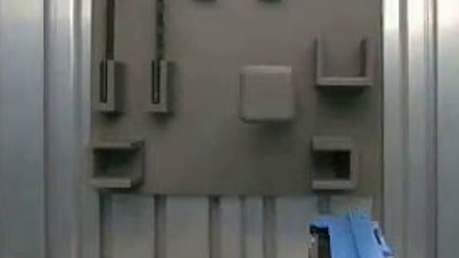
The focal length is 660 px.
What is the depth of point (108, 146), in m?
0.43
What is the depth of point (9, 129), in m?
0.48
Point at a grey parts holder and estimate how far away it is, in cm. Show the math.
Position in the image: (238, 15)
Endpoints: (92, 43), (379, 46)
Apparent size = sqrt((379 - 92)^2 + (46 - 43)^2) = 287 px
Physical size ≈ 20.1 cm
Distance = focal length * physical size / apparent size = 660 * 20.1 / 287 = 46.2 cm
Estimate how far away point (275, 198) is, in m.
0.48
